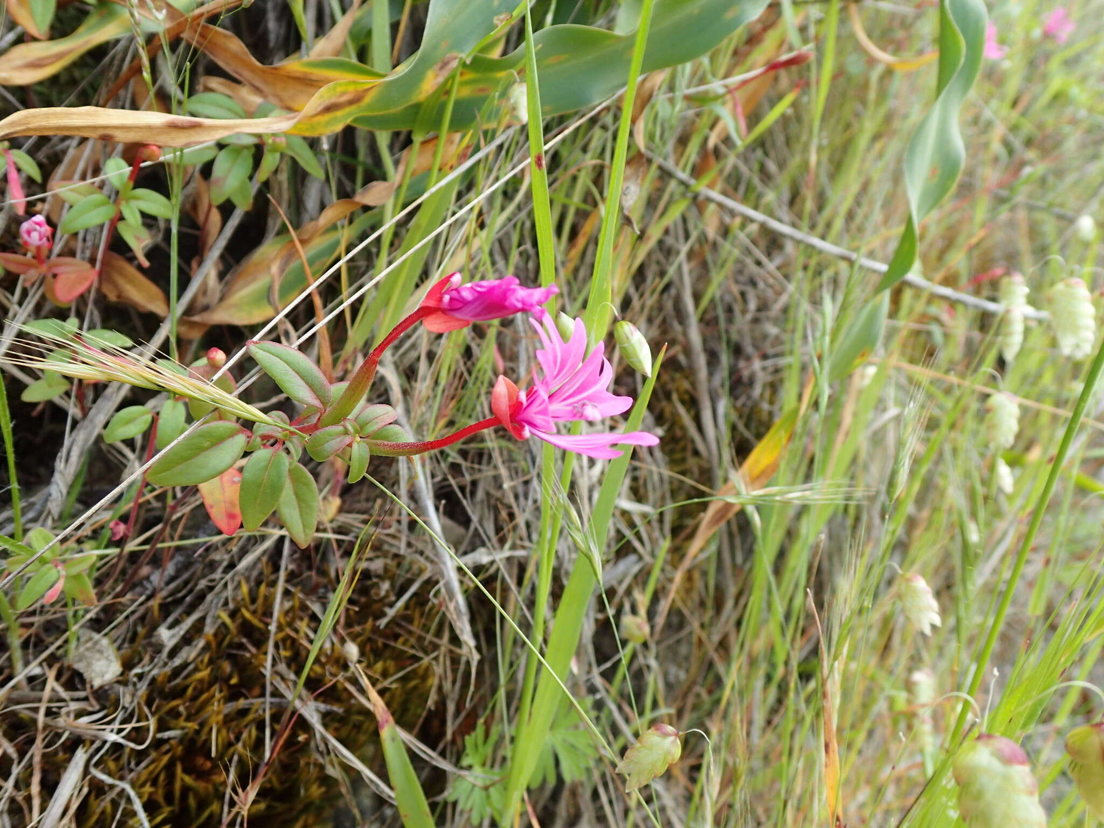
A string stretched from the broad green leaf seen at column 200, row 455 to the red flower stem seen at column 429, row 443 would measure 0.043 m.
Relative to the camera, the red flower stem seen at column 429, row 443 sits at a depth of 0.184 m.
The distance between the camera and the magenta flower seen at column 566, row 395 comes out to 0.187 m.
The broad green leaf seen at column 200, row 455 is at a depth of 0.182 m.
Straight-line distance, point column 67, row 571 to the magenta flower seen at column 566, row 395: 0.114 m.
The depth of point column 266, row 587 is 0.255 m.
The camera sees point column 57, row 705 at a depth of 0.221 m.
